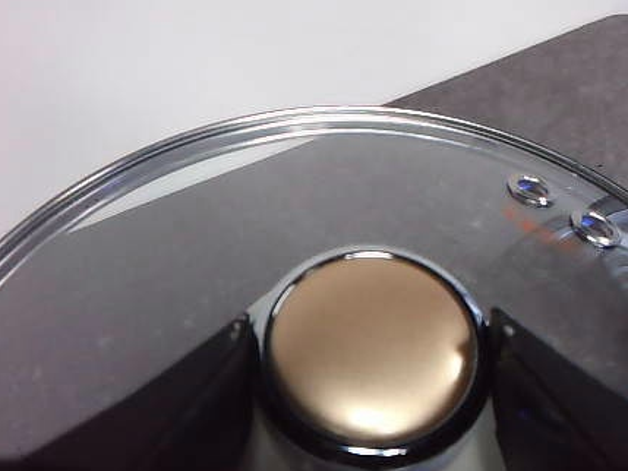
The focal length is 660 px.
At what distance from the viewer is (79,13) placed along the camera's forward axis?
2.268 ft

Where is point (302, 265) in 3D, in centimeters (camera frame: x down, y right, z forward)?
(0.6, -0.2, 12.4)

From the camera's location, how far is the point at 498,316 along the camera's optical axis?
0.412 feet

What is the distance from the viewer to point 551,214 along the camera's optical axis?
8.52 inches

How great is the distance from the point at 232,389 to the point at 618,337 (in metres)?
0.143

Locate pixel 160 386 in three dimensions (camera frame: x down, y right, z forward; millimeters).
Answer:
(22, -22, 101)

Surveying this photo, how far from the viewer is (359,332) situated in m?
0.113

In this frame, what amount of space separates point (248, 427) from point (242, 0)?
2.357 feet

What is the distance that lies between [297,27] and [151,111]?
0.682 ft

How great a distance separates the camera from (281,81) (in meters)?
0.858

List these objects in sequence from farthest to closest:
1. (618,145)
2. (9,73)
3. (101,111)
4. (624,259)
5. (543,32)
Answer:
(543,32) > (618,145) > (101,111) > (9,73) > (624,259)

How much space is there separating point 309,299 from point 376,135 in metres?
0.129

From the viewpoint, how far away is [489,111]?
0.948m

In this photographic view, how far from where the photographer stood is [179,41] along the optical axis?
2.496 feet

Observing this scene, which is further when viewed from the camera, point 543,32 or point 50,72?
point 543,32

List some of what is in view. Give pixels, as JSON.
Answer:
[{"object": "glass lid", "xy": [185, 227]}]

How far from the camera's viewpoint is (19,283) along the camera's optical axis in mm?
215

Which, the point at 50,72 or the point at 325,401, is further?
the point at 50,72
